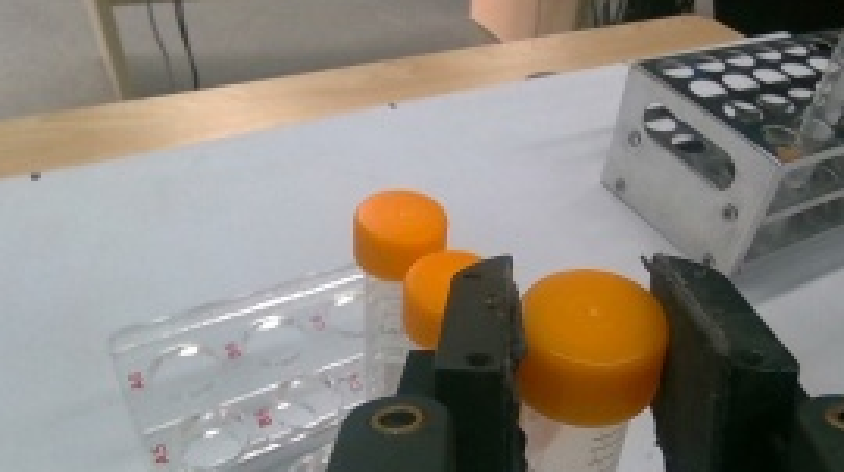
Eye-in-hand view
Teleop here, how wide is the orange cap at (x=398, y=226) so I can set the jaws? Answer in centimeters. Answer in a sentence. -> The orange cap at (x=398, y=226) is roughly 2.0 centimeters across.
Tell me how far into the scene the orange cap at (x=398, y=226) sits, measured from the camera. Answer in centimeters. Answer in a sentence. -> The orange cap at (x=398, y=226) has a depth from the camera of 14.8 centimeters.
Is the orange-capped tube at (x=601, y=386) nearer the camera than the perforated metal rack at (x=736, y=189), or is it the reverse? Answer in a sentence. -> Comparing the orange-capped tube at (x=601, y=386) with the perforated metal rack at (x=736, y=189), the nearer to the camera is the orange-capped tube.
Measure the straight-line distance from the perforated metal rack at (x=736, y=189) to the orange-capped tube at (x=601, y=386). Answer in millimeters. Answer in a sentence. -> distance from the perforated metal rack at (x=736, y=189) to the orange-capped tube at (x=601, y=386) is roughly 247 millimeters
